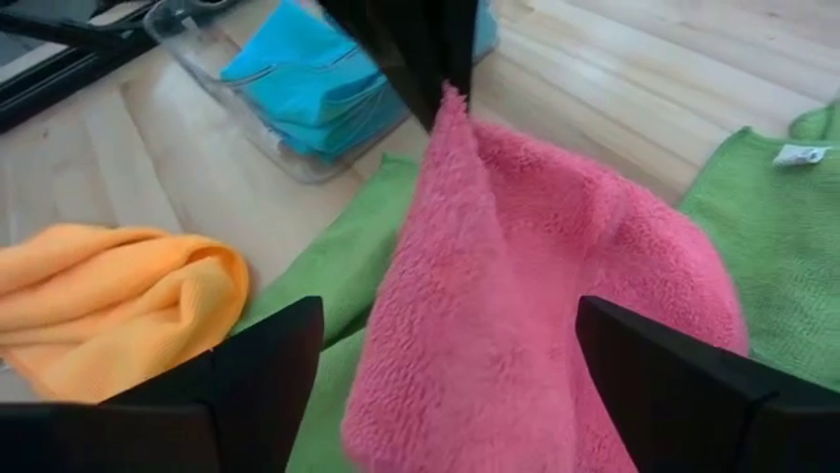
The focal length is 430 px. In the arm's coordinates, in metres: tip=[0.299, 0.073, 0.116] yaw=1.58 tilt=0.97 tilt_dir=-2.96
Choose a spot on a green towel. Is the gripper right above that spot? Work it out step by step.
Green towel: at (351, 262)
Going straight down, the gripper lands at: (499, 414)
Gap right in the image: about -0.077 m
Gap up in the image: about 0.084 m
Image right, in the arm's axes = (cos(yaw), sin(yaw)) = (cos(1.58), sin(1.58)) = (-0.009, 1.000)
Image up, in the arm's axes = (-sin(yaw), cos(yaw)) = (-1.000, -0.009)
Move = gap right * image right + gap up * image up = -0.077 * (-0.009, 1.000) + 0.084 * (-1.000, -0.009) = (-0.083, -0.078) m
Target = tip + move = (0.299, 0.073) + (-0.083, -0.078) = (0.216, -0.005) m
Distance to move = sqrt((-0.083)^2 + (-0.078)^2) = 0.114 m
Lined up (within 0.02 m)? 0.114 >= 0.02, so no
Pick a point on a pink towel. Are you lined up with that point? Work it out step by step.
Pink towel: at (534, 231)
Going straight down, the gripper lands at: (499, 414)
Gap right in the image: about 0.028 m
Gap up in the image: about 0.069 m
Image right, in the arm's axes = (cos(yaw), sin(yaw)) = (cos(1.58), sin(1.58)) = (-0.009, 1.000)
Image up, in the arm's axes = (-sin(yaw), cos(yaw)) = (-1.000, -0.009)
Move = gap right * image right + gap up * image up = 0.028 * (-0.009, 1.000) + 0.069 * (-1.000, -0.009) = (-0.069, 0.027) m
Target = tip + move = (0.299, 0.073) + (-0.069, 0.027) = (0.230, 0.100) m
Distance to move = sqrt((-0.069)^2 + 0.027^2) = 0.074 m
Lined up (within 0.02 m)? 0.074 >= 0.02, so no
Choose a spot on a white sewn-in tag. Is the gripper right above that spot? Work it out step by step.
White sewn-in tag: at (794, 155)
Going straight down, the gripper lands at: (499, 414)
Gap right in the image: about 0.182 m
Gap up in the image: about 0.129 m
Image right, in the arm's axes = (cos(yaw), sin(yaw)) = (cos(1.58), sin(1.58)) = (-0.009, 1.000)
Image up, in the arm's axes = (-sin(yaw), cos(yaw)) = (-1.000, -0.009)
Move = gap right * image right + gap up * image up = 0.182 * (-0.009, 1.000) + 0.129 * (-1.000, -0.009) = (-0.131, 0.181) m
Target = tip + move = (0.299, 0.073) + (-0.131, 0.181) = (0.168, 0.254) m
Distance to move = sqrt((-0.131)^2 + 0.181^2) = 0.223 m
Lined up (within 0.02 m)? 0.223 >= 0.02, so no
